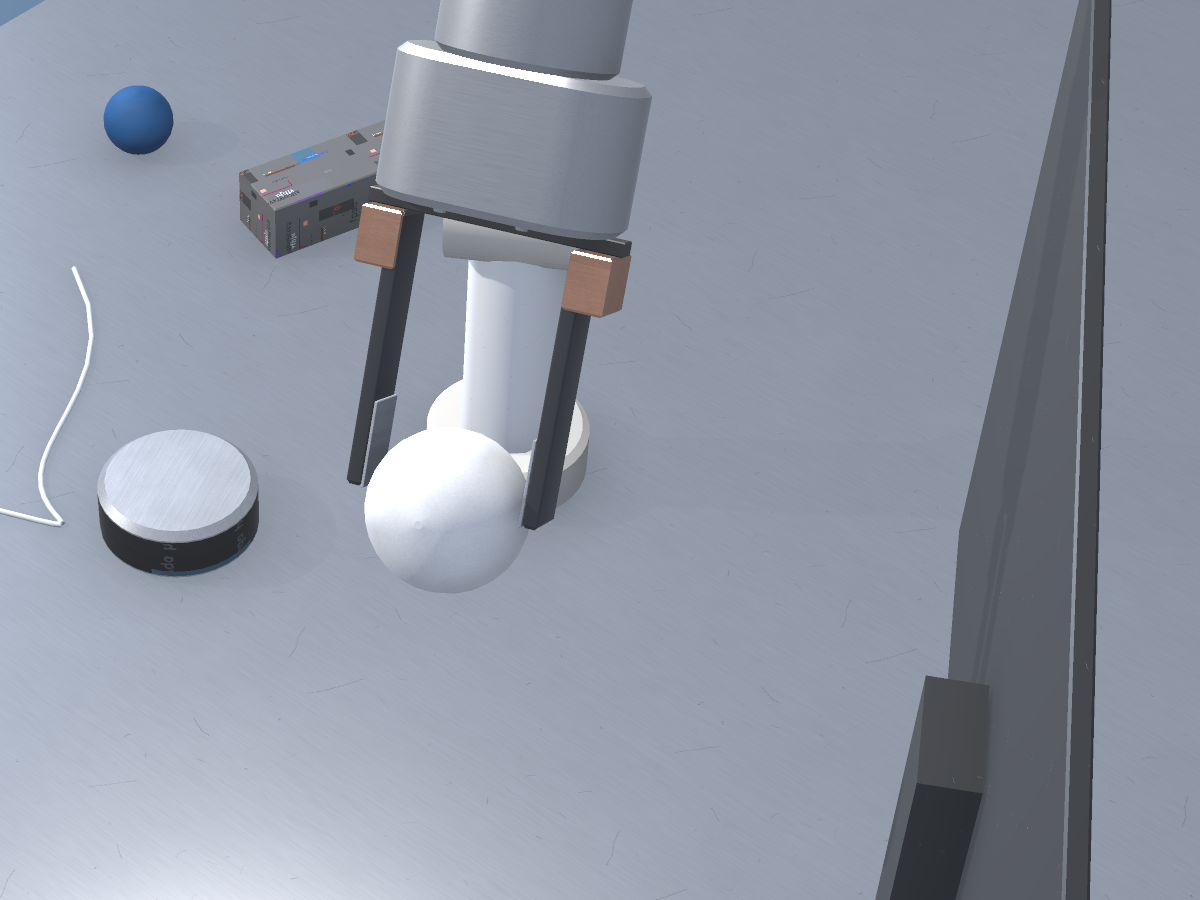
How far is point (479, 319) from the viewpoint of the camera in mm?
1458

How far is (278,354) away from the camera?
63.42 inches

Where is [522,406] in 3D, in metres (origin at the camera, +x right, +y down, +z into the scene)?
(-0.041, -0.023, 1.491)

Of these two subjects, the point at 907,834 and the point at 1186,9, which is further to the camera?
the point at 1186,9

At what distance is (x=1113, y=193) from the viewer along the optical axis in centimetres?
177.5

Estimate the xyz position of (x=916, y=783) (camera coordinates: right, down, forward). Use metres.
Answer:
(0.119, 0.126, 1.049)

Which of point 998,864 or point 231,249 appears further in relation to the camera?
point 231,249

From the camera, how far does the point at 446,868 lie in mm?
1353

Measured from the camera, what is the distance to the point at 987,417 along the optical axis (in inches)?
51.94

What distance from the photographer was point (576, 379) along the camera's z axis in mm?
1097

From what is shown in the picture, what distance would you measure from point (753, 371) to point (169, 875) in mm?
485

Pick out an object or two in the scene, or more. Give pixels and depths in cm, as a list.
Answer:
- ball (446, 510): 108.2 cm

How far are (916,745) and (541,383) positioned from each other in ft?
1.51

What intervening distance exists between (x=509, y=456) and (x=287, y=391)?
0.50m

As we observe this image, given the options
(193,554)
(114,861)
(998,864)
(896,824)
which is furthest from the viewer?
(193,554)

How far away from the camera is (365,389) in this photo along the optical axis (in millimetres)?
1106

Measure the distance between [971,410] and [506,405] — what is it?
0.29m

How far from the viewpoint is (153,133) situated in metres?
1.71
